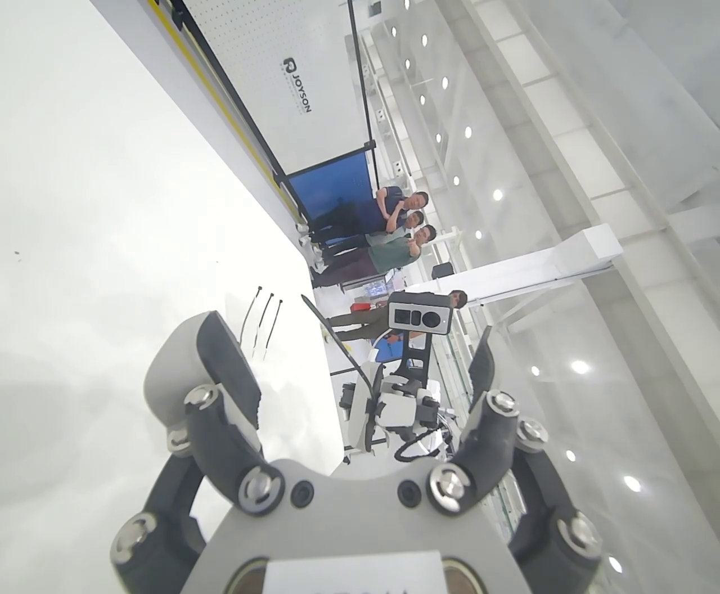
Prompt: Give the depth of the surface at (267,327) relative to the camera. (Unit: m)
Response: 0.48

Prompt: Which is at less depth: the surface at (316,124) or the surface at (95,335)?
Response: surface at (95,335)

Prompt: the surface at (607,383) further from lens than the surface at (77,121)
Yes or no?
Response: yes

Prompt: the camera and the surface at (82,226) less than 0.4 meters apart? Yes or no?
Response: yes

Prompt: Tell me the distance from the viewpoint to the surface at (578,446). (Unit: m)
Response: 3.14

